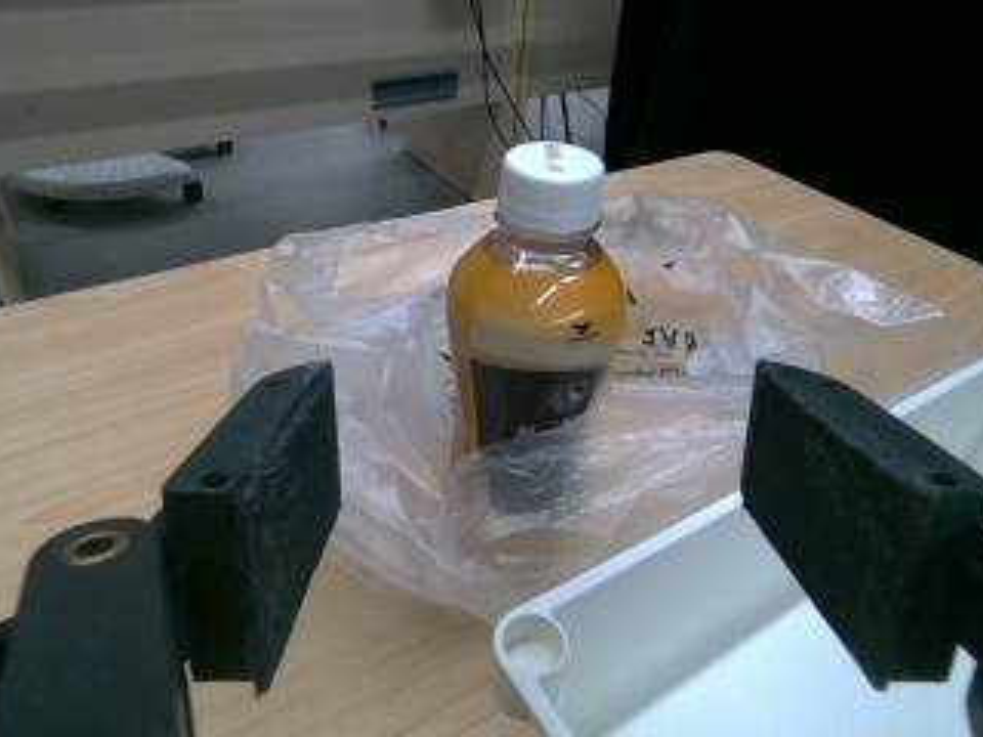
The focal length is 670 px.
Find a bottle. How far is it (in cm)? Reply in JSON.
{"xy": [532, 287], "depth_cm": 19.6}
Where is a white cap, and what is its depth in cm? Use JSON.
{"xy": [551, 173], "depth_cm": 18.3}
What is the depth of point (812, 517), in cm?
8.4
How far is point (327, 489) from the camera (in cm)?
9.6
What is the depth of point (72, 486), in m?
0.298
